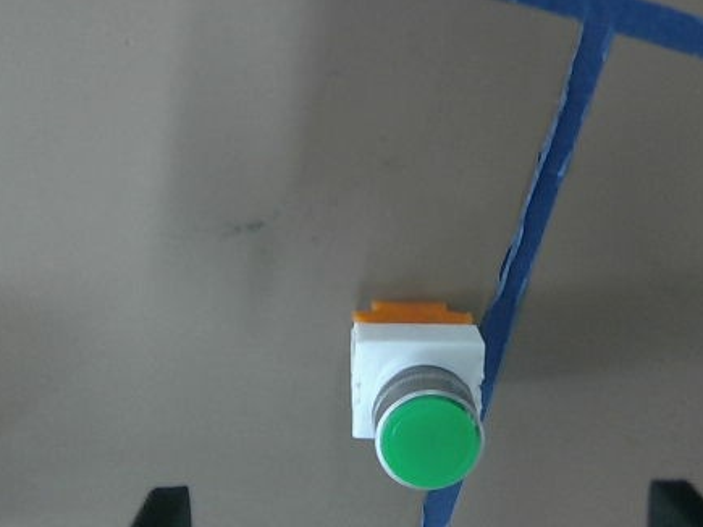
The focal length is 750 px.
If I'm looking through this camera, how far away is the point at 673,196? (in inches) 9.1 in
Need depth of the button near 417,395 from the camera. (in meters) 0.186 m
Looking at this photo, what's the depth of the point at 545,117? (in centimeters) 22.3 cm
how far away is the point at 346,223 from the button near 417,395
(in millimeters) 67 mm
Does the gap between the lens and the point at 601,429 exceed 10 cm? yes
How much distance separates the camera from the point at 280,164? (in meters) 0.226 m
